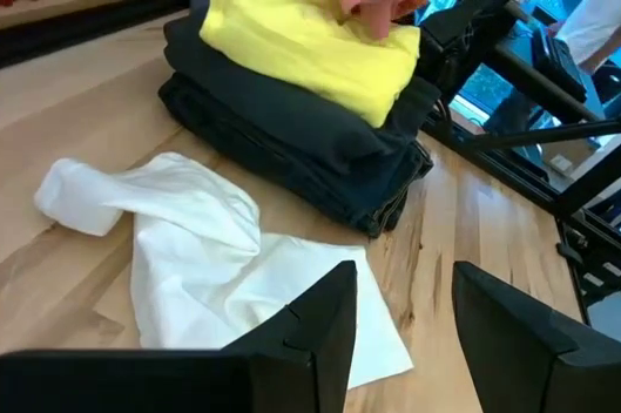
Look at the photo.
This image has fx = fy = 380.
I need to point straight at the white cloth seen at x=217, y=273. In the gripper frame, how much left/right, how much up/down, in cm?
11.3 cm to the left, then 7.4 cm down

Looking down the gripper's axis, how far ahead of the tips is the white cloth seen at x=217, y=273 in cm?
13.9 cm

